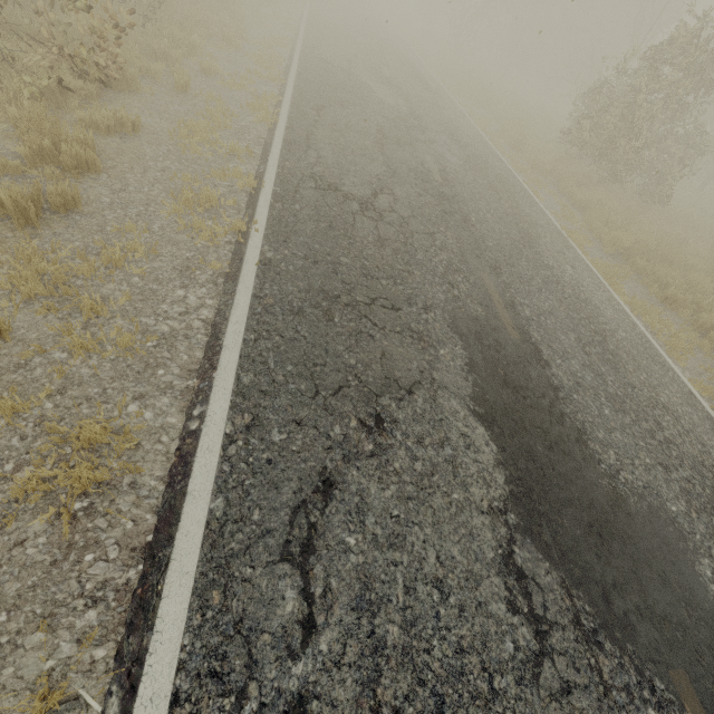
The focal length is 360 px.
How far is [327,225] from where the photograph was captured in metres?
5.45

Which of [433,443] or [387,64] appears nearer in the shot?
[433,443]

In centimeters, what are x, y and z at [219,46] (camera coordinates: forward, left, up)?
(1037, 400, 902)

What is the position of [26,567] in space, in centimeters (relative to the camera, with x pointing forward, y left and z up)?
(216, 200, -127)

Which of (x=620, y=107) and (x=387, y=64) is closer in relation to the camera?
(x=620, y=107)

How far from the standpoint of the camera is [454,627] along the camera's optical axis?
96.7 inches

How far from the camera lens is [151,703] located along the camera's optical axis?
1.86 meters

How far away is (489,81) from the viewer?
23484 mm

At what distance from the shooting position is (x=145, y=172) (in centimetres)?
521

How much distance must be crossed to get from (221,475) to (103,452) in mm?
904

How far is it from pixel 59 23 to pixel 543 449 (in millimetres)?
10660

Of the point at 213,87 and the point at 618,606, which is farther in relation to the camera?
the point at 213,87

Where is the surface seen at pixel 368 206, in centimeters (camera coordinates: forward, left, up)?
(625, -21, 263)

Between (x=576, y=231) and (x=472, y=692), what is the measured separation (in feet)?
35.0

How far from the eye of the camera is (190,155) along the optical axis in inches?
233

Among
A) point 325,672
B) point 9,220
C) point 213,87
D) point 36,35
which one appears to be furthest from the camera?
point 213,87

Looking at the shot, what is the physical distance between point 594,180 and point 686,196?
944 centimetres

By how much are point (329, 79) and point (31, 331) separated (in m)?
12.0

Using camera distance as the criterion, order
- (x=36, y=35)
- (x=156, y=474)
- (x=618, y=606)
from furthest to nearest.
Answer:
(x=36, y=35)
(x=618, y=606)
(x=156, y=474)

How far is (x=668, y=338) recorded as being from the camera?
7383 millimetres

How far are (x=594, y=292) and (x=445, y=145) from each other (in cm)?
630

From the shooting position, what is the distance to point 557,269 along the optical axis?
23.6 ft

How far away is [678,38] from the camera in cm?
994
